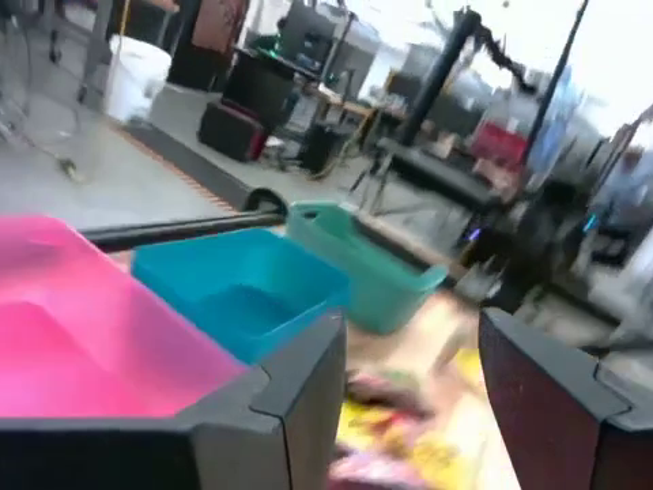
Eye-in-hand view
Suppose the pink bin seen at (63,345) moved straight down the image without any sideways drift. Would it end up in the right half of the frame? no
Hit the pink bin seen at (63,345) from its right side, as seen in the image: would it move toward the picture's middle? no
